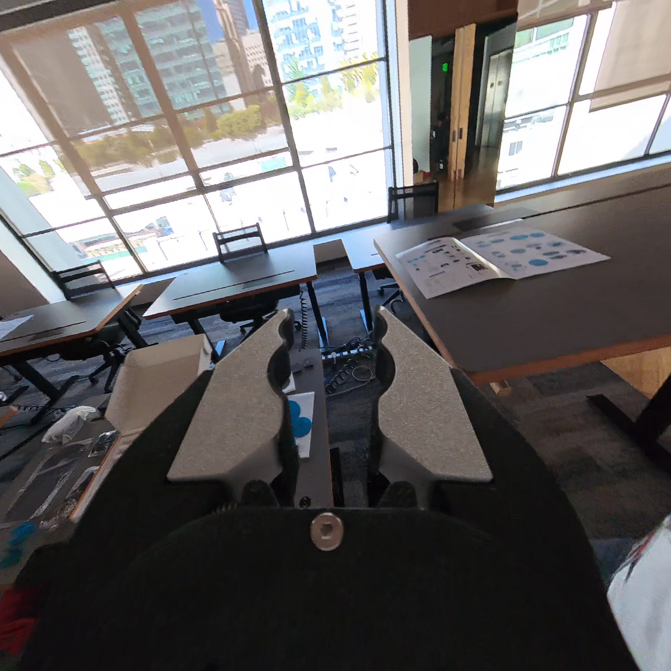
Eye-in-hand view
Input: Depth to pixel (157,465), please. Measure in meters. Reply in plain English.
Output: I'd say 0.07 m.
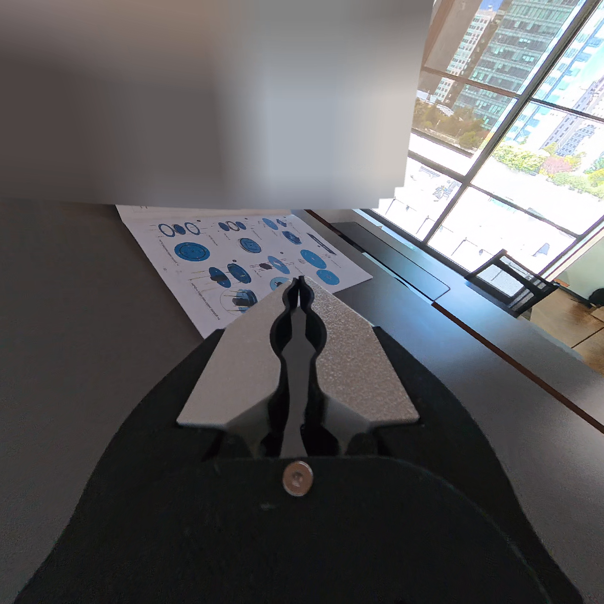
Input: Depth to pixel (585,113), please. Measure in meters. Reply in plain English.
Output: I'd say 2.20 m.
